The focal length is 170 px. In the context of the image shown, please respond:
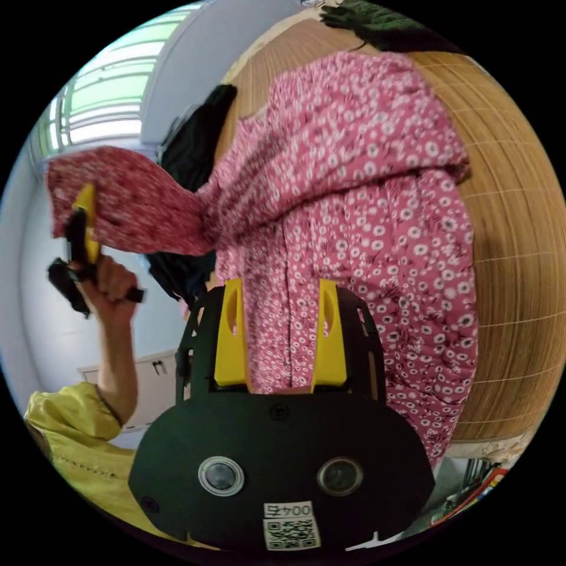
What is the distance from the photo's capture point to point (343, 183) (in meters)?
0.170

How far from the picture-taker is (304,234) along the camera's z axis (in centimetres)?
26.9

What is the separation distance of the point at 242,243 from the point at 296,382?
0.364 m

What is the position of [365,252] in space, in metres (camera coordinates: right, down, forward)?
(0.105, -0.047, 0.197)

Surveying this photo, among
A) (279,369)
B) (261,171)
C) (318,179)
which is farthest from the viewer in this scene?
(279,369)

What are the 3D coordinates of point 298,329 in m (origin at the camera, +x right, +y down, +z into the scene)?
(0.026, 0.079, 0.307)

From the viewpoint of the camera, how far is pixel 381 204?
170 millimetres

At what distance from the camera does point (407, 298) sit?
163 mm

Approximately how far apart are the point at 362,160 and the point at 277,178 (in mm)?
133

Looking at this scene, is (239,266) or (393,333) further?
(239,266)

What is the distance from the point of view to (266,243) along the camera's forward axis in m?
0.345

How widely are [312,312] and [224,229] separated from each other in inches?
12.11

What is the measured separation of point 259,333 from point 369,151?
1.340 feet

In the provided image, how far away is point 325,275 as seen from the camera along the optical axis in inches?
9.71

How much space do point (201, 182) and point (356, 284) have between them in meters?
0.841

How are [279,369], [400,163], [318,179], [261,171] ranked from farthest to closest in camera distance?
[279,369] > [261,171] > [318,179] > [400,163]

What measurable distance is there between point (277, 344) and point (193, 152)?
0.923 metres

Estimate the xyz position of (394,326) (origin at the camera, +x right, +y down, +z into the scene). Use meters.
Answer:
(0.141, 0.050, 0.182)

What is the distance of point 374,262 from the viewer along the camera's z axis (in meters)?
0.191

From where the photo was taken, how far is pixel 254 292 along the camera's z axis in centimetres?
39.9

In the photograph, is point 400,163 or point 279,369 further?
point 279,369

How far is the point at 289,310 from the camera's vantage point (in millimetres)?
316

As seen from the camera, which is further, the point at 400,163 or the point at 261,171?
the point at 261,171
